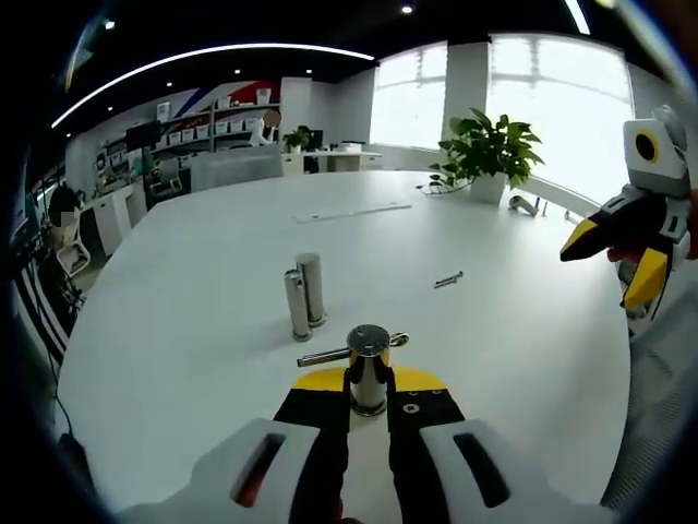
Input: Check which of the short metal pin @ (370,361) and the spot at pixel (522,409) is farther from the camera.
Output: The spot at pixel (522,409) lies farther out.
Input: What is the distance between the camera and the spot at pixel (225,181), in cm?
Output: It's 81.8 centimetres away.
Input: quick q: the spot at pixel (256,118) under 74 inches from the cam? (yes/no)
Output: No.
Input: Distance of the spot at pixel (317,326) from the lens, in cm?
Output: Close to 20.1 centimetres.
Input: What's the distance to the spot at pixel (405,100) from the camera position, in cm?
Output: 298.7 centimetres, roughly.
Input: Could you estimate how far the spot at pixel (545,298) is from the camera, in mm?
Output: Its depth is about 253 millimetres.
